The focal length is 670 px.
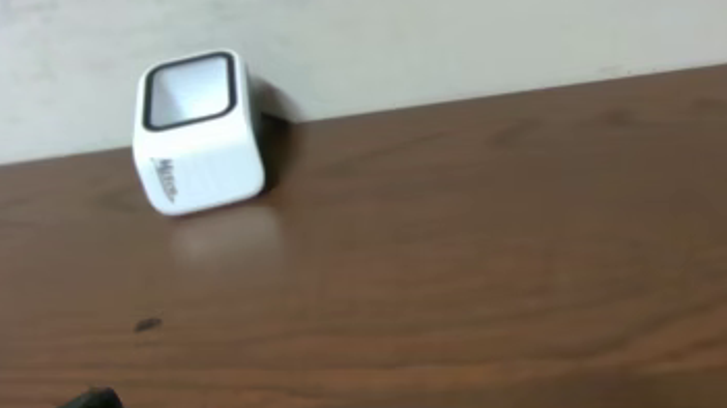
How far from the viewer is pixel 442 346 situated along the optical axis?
0.347m

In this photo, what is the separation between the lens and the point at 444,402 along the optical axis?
1.035 feet

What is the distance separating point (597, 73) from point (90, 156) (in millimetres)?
485

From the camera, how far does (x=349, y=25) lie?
0.589 metres

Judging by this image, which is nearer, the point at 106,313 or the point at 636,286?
the point at 636,286

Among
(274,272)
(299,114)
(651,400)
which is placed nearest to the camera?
(651,400)

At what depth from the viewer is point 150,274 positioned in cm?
47.6

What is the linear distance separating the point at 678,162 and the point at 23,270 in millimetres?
471

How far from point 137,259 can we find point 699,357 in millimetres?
372

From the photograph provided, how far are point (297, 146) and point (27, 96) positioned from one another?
272 mm

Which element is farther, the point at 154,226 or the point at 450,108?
the point at 450,108

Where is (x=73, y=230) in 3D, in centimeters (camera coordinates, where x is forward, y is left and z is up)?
(55.8, 22.2, -2.1)

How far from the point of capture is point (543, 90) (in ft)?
1.919

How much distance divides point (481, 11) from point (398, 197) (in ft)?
0.631

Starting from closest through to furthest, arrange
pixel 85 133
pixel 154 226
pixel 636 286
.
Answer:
pixel 636 286, pixel 154 226, pixel 85 133

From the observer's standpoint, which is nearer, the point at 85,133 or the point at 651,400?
the point at 651,400

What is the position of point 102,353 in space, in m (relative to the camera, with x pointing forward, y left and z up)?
(0.414, 0.149, -0.086)

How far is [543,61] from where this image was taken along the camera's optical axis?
0.576 metres

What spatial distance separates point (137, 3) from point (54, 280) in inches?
9.99

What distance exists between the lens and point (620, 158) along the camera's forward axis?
0.460m

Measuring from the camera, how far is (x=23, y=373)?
415 millimetres

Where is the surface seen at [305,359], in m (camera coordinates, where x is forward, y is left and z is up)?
(0.366, 0.029, -0.082)

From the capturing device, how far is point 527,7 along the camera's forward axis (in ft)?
1.819
